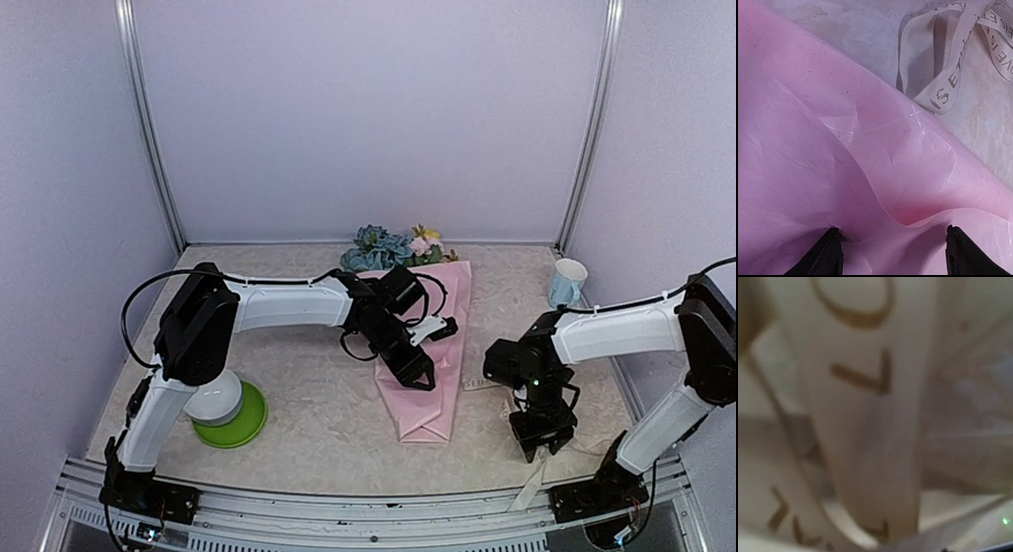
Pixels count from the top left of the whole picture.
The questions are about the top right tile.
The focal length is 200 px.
1. how far in front of the tool tip is the paper located at (821, 144), along the approach
Around 0.021 metres
2. lateral delta fingertips to the paper located at (821, 144)
Left 0.035 metres
3. Does the robot need to move its hand up or down, as its camera sees things, to point at the paper located at (821, 144)?
Up
